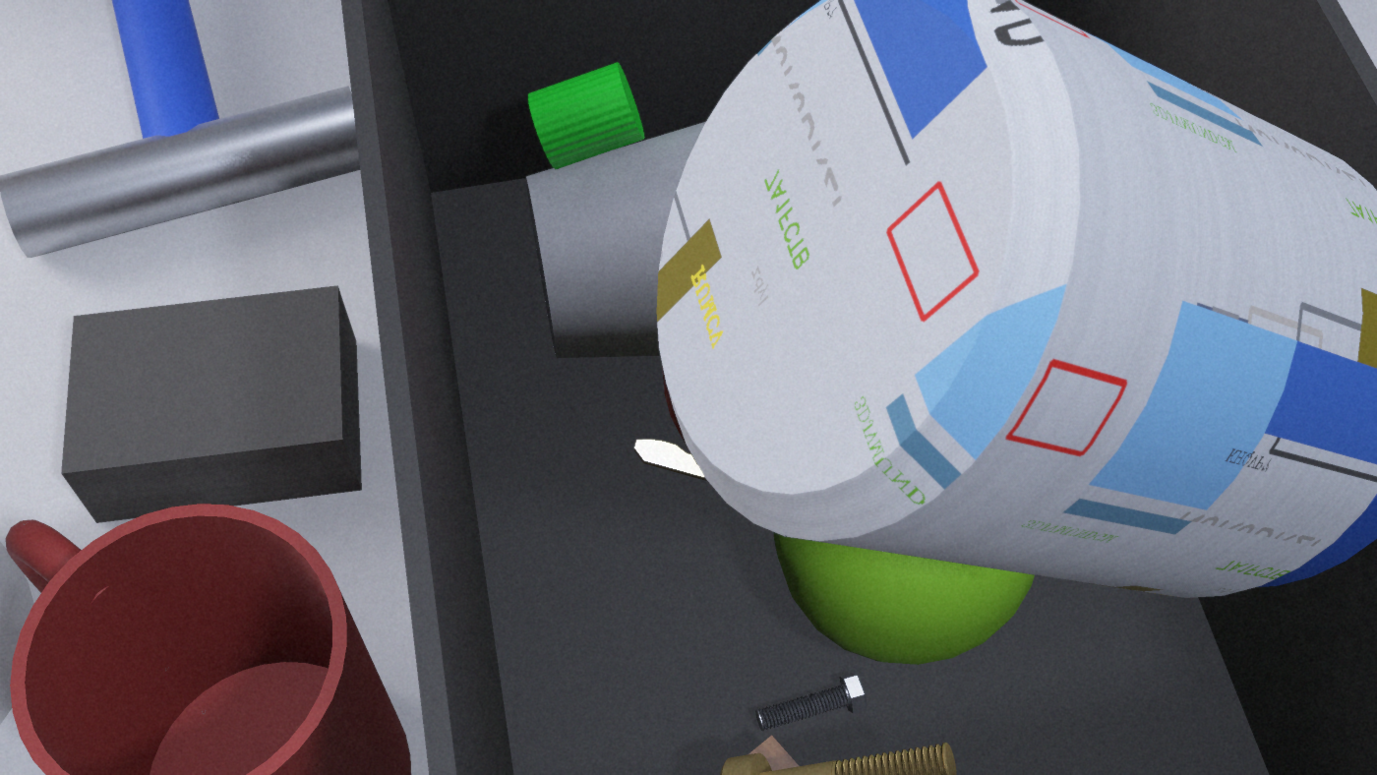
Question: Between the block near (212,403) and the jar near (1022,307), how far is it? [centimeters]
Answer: 29.3 centimeters.

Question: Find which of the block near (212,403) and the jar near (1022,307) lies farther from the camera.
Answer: The block.

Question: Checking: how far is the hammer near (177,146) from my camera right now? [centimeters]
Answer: 48.9 centimeters.

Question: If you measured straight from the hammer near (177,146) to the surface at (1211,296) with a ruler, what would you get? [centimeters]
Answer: 36.2 centimeters.

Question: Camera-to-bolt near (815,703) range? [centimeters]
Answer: 41.0 centimeters.

